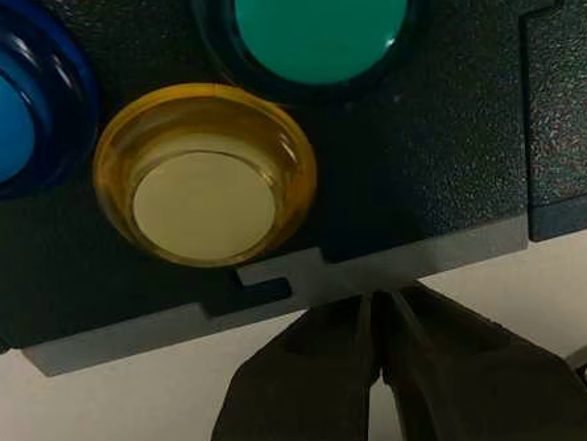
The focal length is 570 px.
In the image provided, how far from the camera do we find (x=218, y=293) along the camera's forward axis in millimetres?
109

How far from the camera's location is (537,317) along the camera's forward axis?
265mm

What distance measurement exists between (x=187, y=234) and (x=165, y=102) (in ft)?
0.065

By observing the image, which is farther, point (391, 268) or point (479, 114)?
point (391, 268)

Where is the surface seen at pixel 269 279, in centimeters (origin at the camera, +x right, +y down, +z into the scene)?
(-0.4, 1.1, 10.7)

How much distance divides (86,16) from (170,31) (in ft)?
0.034

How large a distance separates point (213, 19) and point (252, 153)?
0.019m

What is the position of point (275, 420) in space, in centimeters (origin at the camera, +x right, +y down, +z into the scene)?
(-0.2, 2.5, 7.4)

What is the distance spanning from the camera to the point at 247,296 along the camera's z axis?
0.359ft

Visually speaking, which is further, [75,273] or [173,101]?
[75,273]

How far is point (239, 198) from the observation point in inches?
3.27

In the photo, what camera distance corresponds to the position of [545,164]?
0.093 metres

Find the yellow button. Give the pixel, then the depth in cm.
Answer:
[203, 176], 8.0 cm

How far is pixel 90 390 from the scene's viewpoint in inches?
10.95

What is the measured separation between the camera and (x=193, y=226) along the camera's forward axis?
8.6 centimetres

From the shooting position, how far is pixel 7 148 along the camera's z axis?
0.075m

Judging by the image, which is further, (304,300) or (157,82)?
(304,300)

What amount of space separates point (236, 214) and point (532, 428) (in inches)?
1.92
